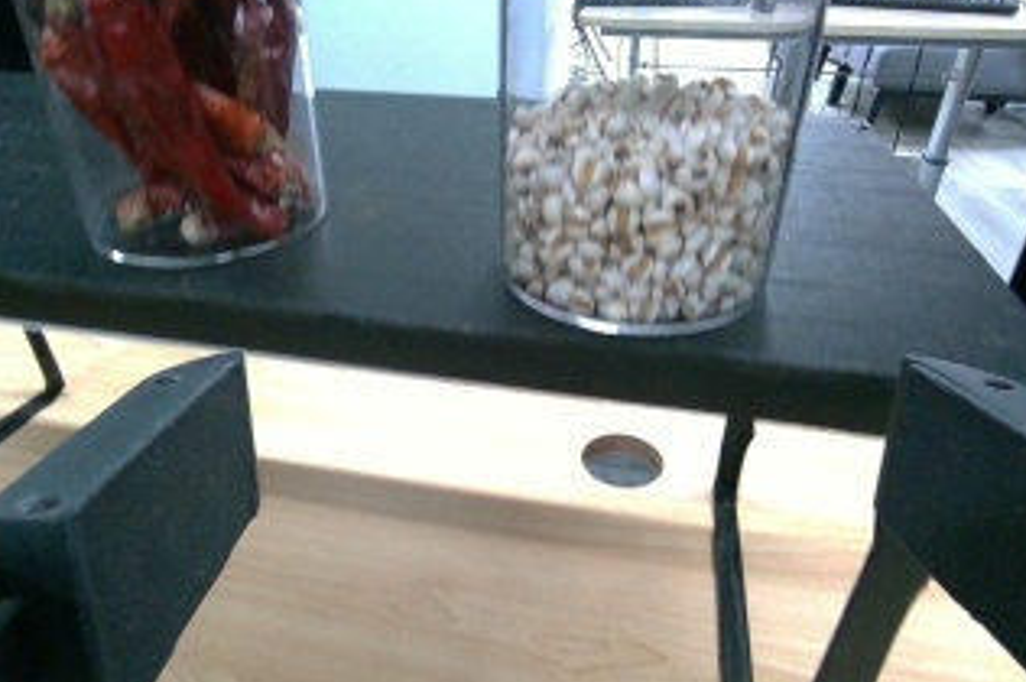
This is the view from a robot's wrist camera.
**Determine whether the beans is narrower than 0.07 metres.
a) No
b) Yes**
b

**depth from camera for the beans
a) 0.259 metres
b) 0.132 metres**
b

